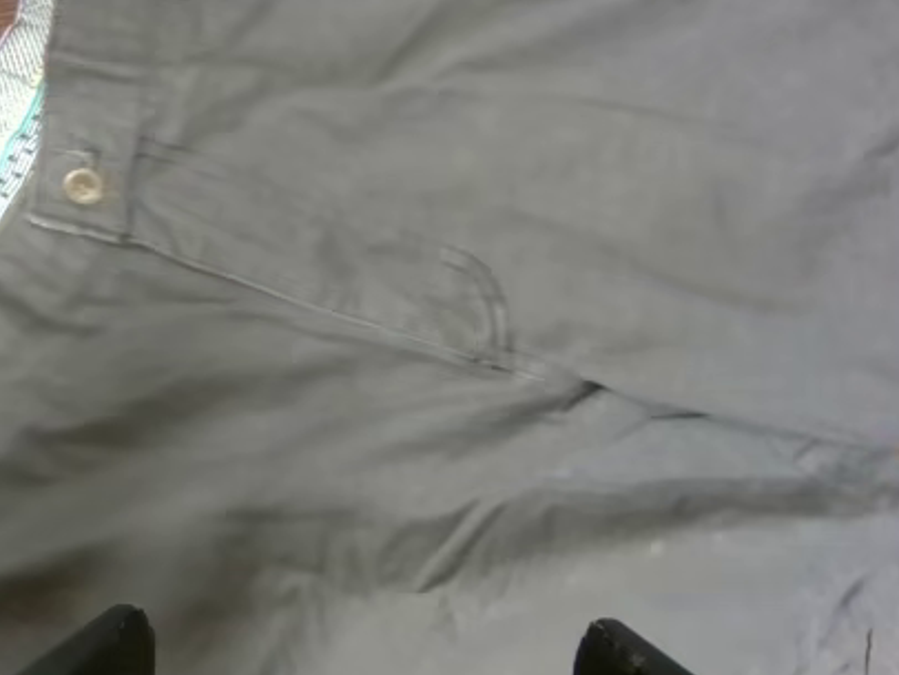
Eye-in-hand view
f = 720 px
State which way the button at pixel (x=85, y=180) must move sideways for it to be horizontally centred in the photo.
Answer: Right.
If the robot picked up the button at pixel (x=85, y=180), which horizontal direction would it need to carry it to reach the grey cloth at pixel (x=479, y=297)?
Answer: Right.
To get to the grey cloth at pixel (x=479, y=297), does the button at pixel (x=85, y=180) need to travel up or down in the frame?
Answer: Down.
